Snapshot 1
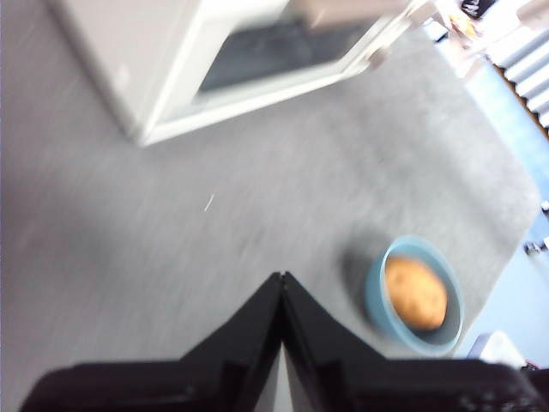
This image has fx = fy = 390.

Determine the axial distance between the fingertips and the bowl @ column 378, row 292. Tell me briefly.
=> 9.4 in ahead.
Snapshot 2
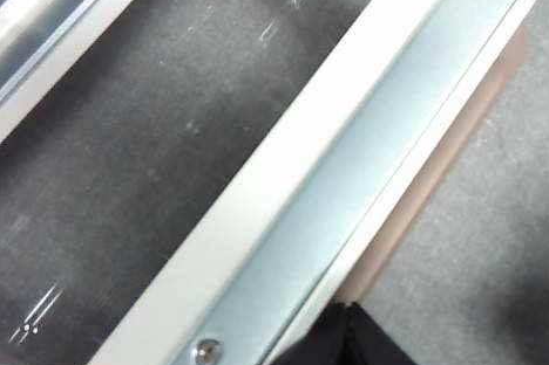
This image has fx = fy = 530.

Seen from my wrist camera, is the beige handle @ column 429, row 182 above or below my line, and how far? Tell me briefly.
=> Should be 1.1 in up.
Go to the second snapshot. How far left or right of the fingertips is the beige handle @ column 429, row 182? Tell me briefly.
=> Maybe 0.9 in right.
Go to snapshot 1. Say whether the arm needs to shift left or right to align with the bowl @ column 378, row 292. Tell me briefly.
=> For the bowl @ column 378, row 292, it's right.
